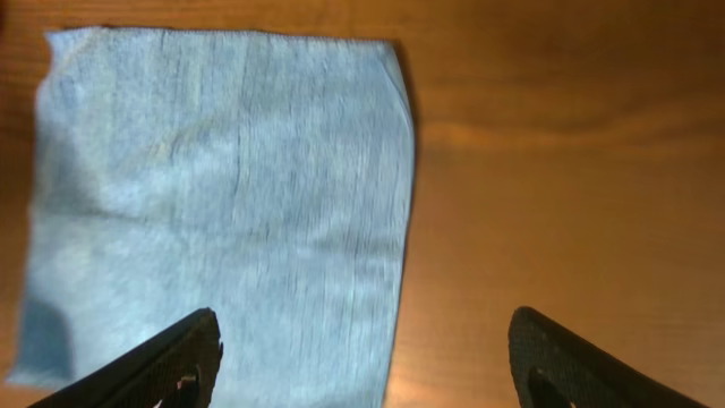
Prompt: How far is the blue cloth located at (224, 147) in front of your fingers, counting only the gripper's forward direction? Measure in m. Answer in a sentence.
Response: For the fingertips to be even with the blue cloth located at (224, 147), the arm must advance 0.198 metres.

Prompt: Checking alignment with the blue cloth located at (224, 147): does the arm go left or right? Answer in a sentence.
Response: Compared with the jaws, the blue cloth located at (224, 147) is off to the left.

